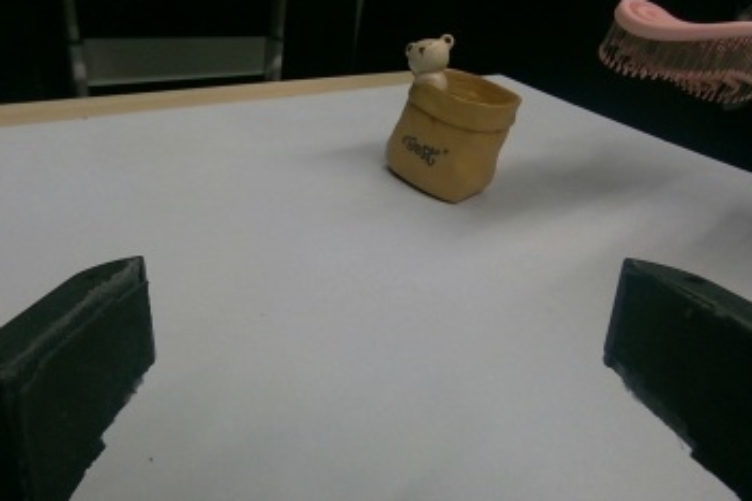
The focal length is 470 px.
So how far away from us is the tan pouch in this picture?
Approximately 32 centimetres.
To pick up the tan pouch, how wide is it across?
That'd be about 7 centimetres.
What depth would a depth sensor at the camera report for the pink hairbrush?
Around 25 centimetres.
